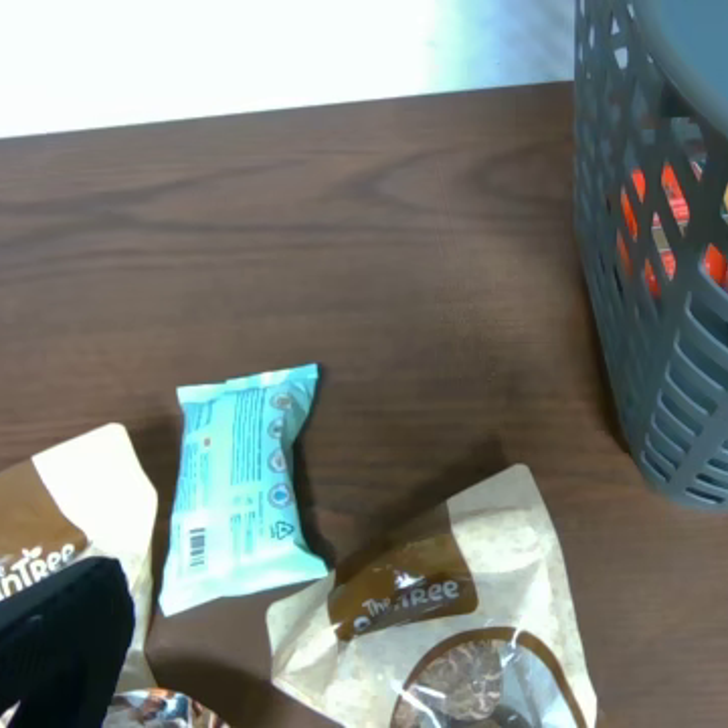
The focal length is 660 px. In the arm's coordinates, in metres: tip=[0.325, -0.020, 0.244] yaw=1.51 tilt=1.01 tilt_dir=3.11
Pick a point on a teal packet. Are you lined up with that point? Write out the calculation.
Teal packet: at (239, 549)
Where the gripper would land if lowered vertically: (461, 709)
Gap right in the picture ≈ -0.110 m
Gap up in the picture ≈ 0.071 m
Picture right, in the arm's axes = (cos(yaw), sin(yaw)) = (cos(1.51), sin(1.51)) = (0.061, 0.998)
Picture up, in the arm's axes = (-sin(yaw), cos(yaw)) = (-0.998, 0.061)
Move = gap right × picture right + gap up × picture up = -0.110 × (0.061, 0.998) + 0.071 × (-0.998, 0.061) = (-0.078, -0.105) m
Goal = tip + move = (0.325, -0.020) + (-0.078, -0.105) = (0.247, -0.125) m
Distance to move = √((-0.078)² + (-0.105)²) = 0.131 m
Lined up (within 0.02 m)? 0.131 ≥ 0.02, so no
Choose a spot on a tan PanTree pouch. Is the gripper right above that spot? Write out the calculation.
Tan PanTree pouch: at (427, 640)
Where the gripper would land if lowered vertically: (461, 709)
Gap right in the picture ≈ -0.014 m
Gap up in the picture ≈ 0.026 m
Picture right, in the arm's axes = (cos(yaw), sin(yaw)) = (cos(1.51), sin(1.51)) = (0.061, 0.998)
Picture up, in the arm's axes = (-sin(yaw), cos(yaw)) = (-0.998, 0.061)
Move = gap right × picture right + gap up × picture up = -0.014 × (0.061, 0.998) + 0.026 × (-0.998, 0.061) = (-0.027, -0.012) m
Goal = tip + move = (0.325, -0.020) + (-0.027, -0.012) = (0.298, -0.032) m
Distance to move = √((-0.027)² + (-0.012)²) = 0.030 m
Lined up (within 0.02 m)? 0.030 ≥ 0.02, so no
